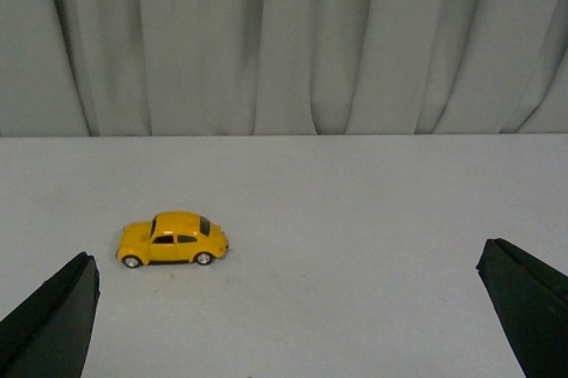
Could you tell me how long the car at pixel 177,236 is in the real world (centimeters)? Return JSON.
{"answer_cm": 9.7}
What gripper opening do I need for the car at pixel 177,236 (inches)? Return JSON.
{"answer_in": 1.8}
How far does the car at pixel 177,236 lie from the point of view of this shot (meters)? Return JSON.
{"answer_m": 0.424}
